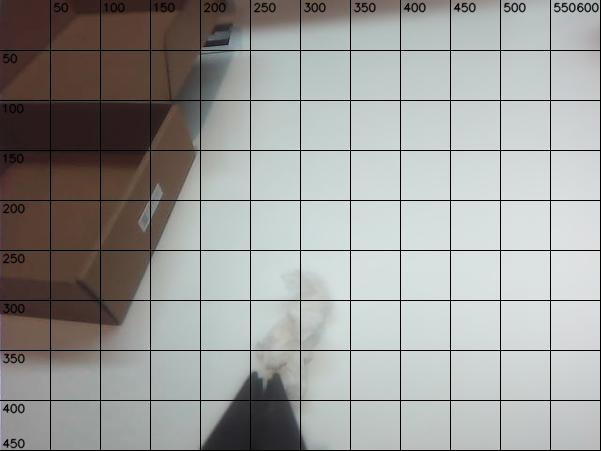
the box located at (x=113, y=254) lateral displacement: left by 130 mm
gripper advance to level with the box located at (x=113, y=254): 180 mm
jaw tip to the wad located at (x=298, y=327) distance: 210 mm
